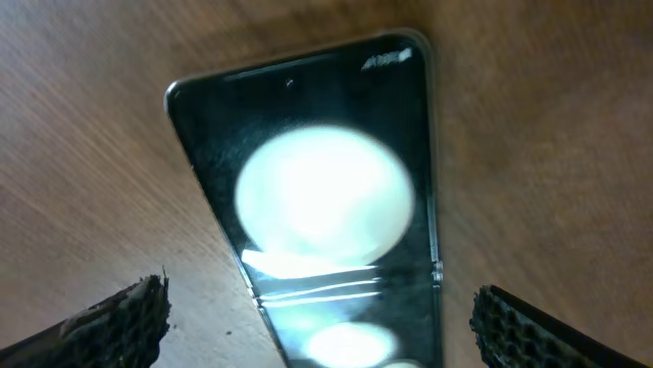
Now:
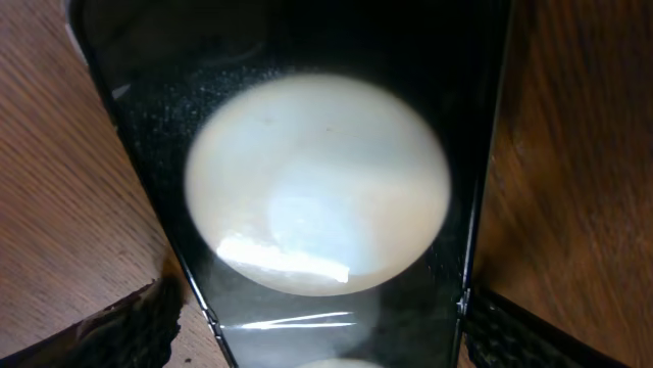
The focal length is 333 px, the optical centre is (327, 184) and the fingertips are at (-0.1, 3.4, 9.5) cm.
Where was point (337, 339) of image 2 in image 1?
[347, 306]
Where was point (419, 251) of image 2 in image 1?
[397, 236]
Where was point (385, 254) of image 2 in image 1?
[373, 239]
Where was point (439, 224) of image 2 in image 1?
[407, 217]
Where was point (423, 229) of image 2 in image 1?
[397, 221]
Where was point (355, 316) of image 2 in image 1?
[359, 287]
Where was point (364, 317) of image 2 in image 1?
[366, 287]
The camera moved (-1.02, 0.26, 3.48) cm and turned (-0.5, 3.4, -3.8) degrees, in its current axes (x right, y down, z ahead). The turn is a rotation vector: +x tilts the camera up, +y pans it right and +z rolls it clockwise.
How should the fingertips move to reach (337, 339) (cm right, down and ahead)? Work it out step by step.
In image 1: (347, 306)
Lens distortion: small
With the camera's turn undone = (347, 306) rotated by (0.5, -3.4, 3.8) degrees = (319, 303)
Parallax in y = 303 - 339 = -36 px
Pixels from centre = 303 - 184 = 119 px
Depth = (focal length · move down - pixels from centre · move ahead) / parallax = (333 · 0.26 - 119 · 3.48) / (-36) = (86.58 - 414.12) / (-36) = -327.54 / (-36) = 9.1 cm
Right of the camera = (x - centre x) · depth / focal length = (337 - 327) · 9.1 / 333 = 0.3 cm
Down from the camera = (y - centre y) · depth / focal length = (339 - 184) · 9.1 / 333 = 4.2 cm
Offset = (right, down, depth) - fingertips = (0.3, 4.2, 9.1) - (-0.1, 3.4, 9.5) = (0.4, 0.8, -0.4) cm
Between the fingers? yes
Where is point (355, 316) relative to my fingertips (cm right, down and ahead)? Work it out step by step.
In image 1: (359, 287)
Lens distortion: small
With the camera's turn undone = (359, 287) rotated by (0.5, -3.4, 3.8) degrees = (332, 285)
Parallax in y = 285 - 316 = -31 px
Pixels from centre = 285 - 184 = 101 px
Depth = (focal length · move down - pixels from centre · move ahead) / parallax = (333 · 0.26 - 101 · 3.48) / (-31) = (86.58 - 351.48) / (-31) = -264.9 / (-31) = 8.5 cm
Right of the camera = (x - centre x) · depth / focal length = (355 - 327) · 8.5 / 333 = 0.7 cm
Down from the camera = (y - centre y) · depth / focal length = (316 - 184) · 8.5 / 333 = 3.4 cm
Offset = (right, down, depth) - fingertips = (0.7, 3.4, 8.5) - (-0.1, 3.4, 9.5) = (0.8, 0.0, -1.0) cm
Between the fingers? yes
